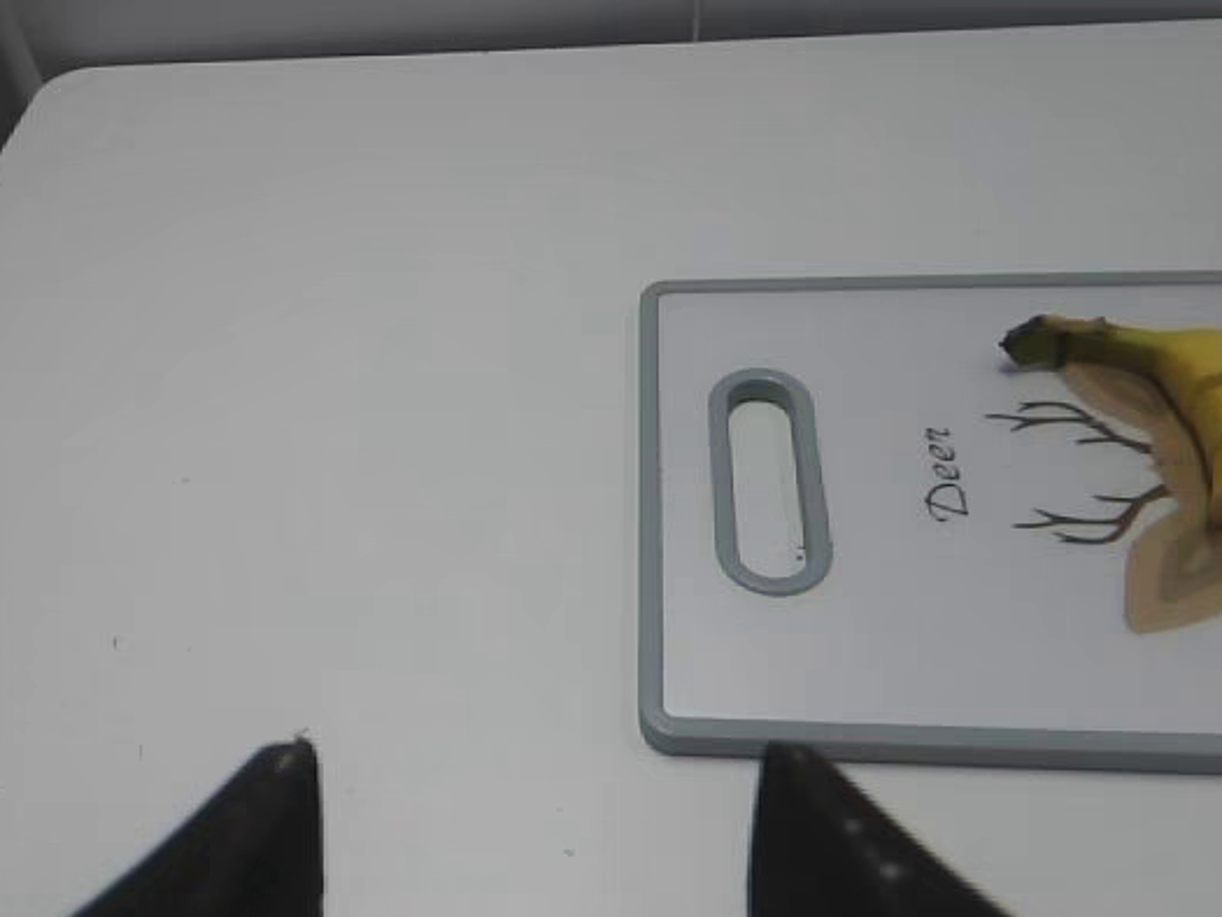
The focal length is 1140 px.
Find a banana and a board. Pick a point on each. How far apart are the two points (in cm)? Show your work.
Banana: at (1197, 366), depth ≈ 41.7 cm
Board: at (939, 622), depth ≈ 38.2 cm
Difference across the image ≈ 13.8 cm
Depth difference = 41.7 − 38.2 = 3.5 cm
Distance = √(difference across the image² + depth difference²) = √(13.8² + 3.5²) = 14.2 cm
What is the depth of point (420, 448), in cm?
46.1
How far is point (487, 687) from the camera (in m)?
0.386
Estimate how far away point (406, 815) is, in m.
0.359
